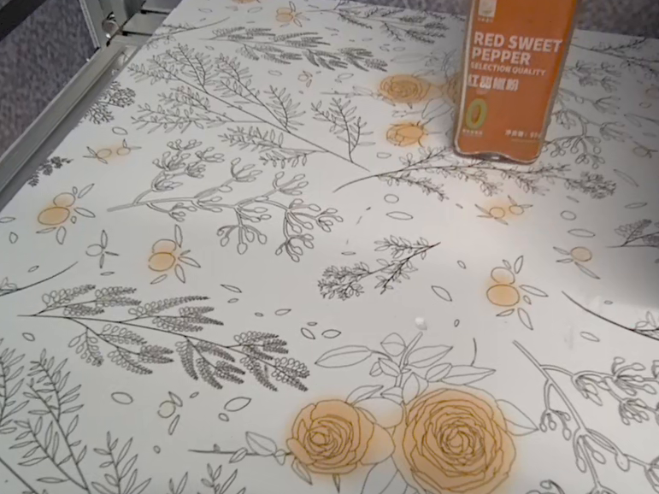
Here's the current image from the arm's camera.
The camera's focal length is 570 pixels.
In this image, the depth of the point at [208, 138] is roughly 302 mm.
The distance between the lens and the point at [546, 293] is 225 mm.
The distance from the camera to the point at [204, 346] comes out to 213 mm.
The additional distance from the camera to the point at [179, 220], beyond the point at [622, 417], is 76 mm.
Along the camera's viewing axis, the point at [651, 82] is 328 mm out.
